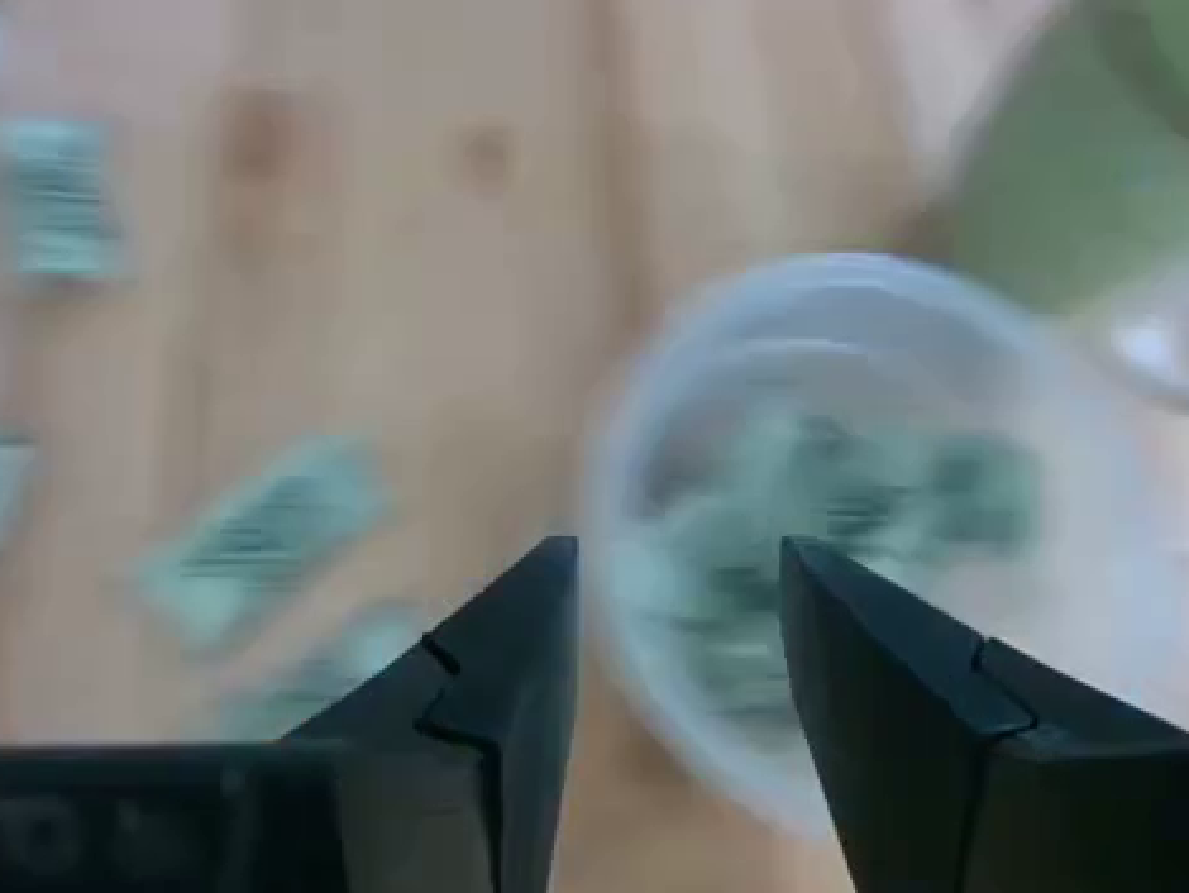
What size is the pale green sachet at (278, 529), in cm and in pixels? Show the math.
True size: about 6.0 cm
Opposite edges: (168, 621), (365, 458)
Size in the image = sqrt((365 - 168)^2 + (621 - 458)^2) = 256 px
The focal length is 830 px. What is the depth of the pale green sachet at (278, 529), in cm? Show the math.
Distance = focal length * true size / size in the image = 830 * 6.0 / 256 = 19.5 cm
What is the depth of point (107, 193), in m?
0.229
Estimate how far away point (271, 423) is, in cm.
21.7
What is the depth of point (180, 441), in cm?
21.1
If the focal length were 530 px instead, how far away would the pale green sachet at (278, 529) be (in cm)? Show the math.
Distance = focal length * true size / size in the image = 530 * 6.0 / 256 = 12.4 cm
